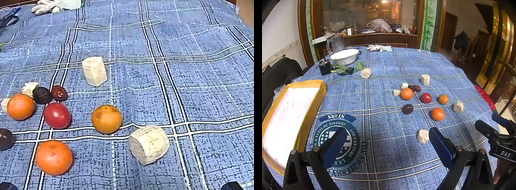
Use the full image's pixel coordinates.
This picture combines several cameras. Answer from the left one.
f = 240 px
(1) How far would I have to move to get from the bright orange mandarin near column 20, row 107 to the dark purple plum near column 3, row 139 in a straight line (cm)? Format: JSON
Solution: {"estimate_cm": 4.4}
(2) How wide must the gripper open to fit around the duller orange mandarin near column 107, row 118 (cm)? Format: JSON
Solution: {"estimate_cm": 2.9}
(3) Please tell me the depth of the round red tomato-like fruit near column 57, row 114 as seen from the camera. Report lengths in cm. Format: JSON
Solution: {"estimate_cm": 23.6}
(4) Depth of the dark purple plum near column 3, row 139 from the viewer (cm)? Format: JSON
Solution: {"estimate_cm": 22.4}
